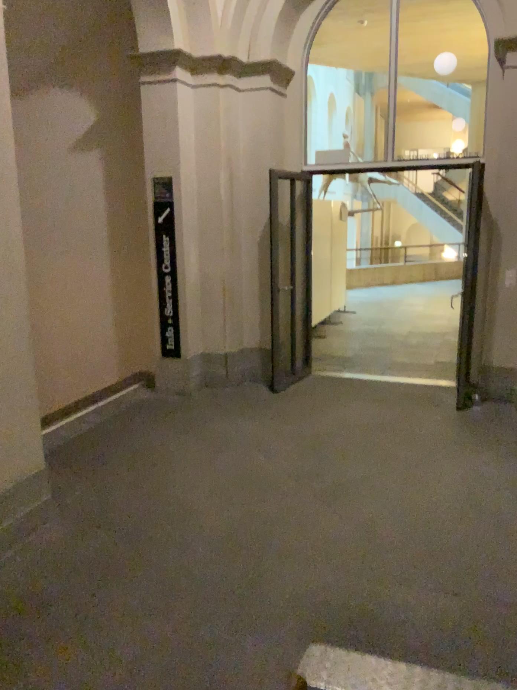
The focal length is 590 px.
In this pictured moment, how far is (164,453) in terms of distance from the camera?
443 cm

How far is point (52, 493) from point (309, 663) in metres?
2.11

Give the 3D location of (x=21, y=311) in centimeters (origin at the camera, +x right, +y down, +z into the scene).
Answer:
(-125, -18, 316)

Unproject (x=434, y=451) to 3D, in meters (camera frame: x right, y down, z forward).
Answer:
(1.30, 0.78, 4.39)

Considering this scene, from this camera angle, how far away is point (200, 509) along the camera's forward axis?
3.58 metres

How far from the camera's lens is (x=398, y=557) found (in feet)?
10.1

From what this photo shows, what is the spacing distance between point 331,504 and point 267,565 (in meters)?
0.76

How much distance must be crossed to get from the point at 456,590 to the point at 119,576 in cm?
163

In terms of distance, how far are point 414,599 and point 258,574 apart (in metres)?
0.75

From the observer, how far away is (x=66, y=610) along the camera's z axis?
2.71 m

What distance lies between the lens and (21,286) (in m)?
3.15

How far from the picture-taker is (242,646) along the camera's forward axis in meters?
2.45

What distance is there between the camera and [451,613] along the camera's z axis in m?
2.64

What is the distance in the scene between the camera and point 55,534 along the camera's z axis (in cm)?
331

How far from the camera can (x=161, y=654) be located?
2417mm

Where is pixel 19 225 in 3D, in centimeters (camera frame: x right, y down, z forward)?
(-126, -63, 315)

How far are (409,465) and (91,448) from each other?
2359mm

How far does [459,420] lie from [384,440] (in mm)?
803
